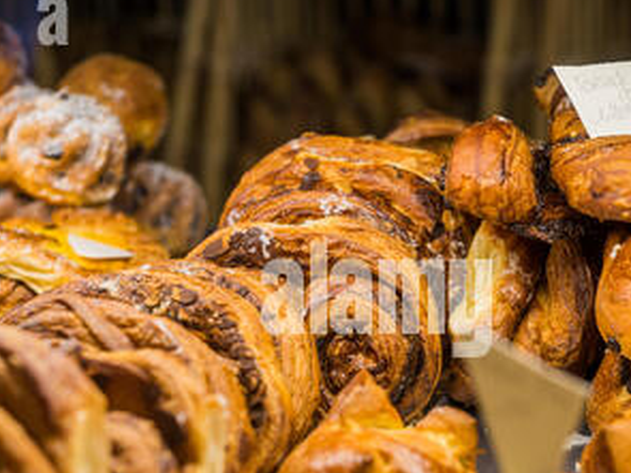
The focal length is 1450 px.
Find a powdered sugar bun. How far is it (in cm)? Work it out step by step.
Position in the image: (67, 150)
Endpoints: (13, 125), (122, 176)
Span in the image = sqrt((122 - 13)^2 + (176 - 125)^2) = 120 px
Physical span: about 8.0 cm
Distance = focal length * physical span / span in the image = 1450 * 8.0 / 120 = 96.7 cm
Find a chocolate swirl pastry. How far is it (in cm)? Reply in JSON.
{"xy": [41, 420], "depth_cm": 55.7}
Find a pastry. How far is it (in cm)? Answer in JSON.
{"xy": [371, 469], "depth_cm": 63.7}
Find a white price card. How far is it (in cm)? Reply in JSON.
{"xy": [527, 412], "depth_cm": 54.2}
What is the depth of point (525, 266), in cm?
82.3
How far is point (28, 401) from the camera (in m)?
0.56
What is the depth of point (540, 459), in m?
0.53
